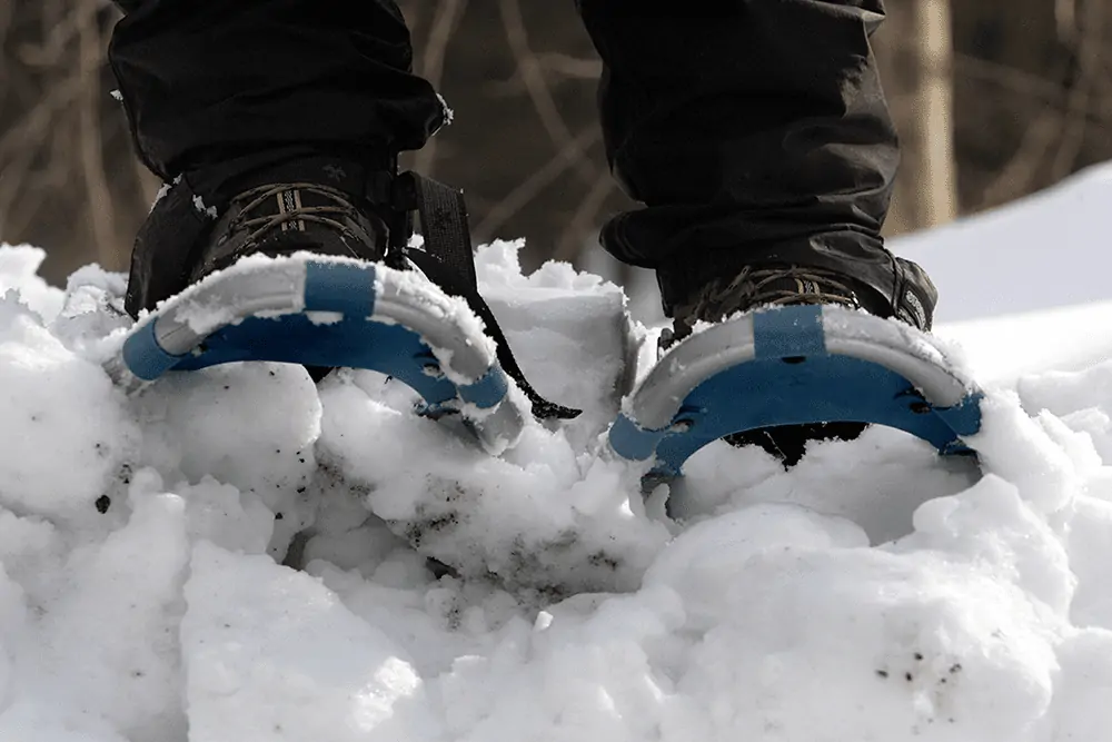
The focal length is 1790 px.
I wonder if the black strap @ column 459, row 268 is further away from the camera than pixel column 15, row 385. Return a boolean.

true

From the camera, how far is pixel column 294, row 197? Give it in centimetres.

93.6 cm, roughly.

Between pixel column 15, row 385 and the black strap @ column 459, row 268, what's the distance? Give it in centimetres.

Around 31.7 cm.

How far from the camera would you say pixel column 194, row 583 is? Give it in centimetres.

Somewhere near 75.0 cm.

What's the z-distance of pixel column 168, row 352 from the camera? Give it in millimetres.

765 mm or so.

